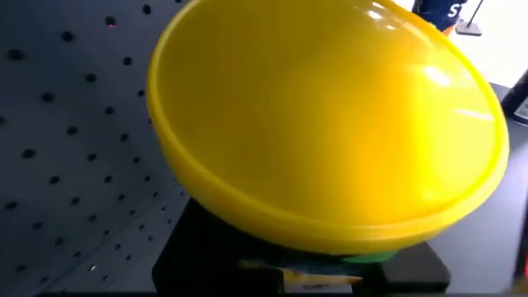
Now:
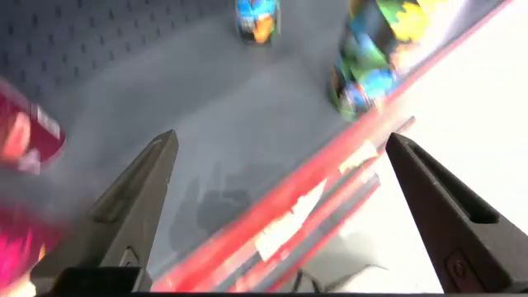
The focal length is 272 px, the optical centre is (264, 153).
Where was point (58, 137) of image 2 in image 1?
out of view
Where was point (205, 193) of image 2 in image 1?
out of view
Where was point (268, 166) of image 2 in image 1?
out of view
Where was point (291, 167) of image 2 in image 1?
out of view
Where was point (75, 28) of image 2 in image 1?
out of view
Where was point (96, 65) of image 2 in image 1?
out of view
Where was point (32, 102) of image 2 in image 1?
out of view
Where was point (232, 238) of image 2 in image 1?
out of view
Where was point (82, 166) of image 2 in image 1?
out of view
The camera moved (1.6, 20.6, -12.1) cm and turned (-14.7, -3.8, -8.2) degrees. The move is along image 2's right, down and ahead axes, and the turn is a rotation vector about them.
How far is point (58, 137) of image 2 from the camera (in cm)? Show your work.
Match in image 1: out of view, so can't triangulate
Estimated depth ≈ 31.9 cm
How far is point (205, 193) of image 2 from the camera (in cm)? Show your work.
Match in image 1: out of view, so can't triangulate
Estimated depth ≈ 28.6 cm
